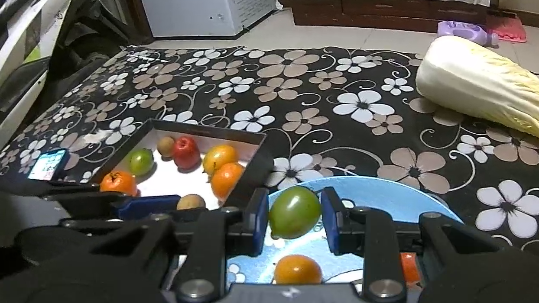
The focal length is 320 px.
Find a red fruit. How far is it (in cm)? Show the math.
Position in the image: (184, 153)
Edge pixels: (177, 137), (192, 167)
Size in the image = sqrt((192 - 177)^2 + (167 - 137)^2) = 34 px
Physical size ≈ 3.8 cm
Depth = focal length * physical size / size in the image = 320 * 3.8 / 34 = 35.8 cm
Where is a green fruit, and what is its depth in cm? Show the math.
Position in the image: (295, 211)
Edge pixels: (290, 187), (298, 237)
Size in the image = sqrt((298 - 290)^2 + (237 - 187)^2) = 51 px
Physical size ≈ 2.2 cm
Depth = focal length * physical size / size in the image = 320 * 2.2 / 51 = 13.8 cm
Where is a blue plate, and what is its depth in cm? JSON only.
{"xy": [399, 199], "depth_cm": 24.5}
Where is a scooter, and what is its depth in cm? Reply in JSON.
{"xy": [35, 43], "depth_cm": 88.4}
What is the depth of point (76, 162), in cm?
40.6
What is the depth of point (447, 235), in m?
0.08
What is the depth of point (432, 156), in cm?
31.3
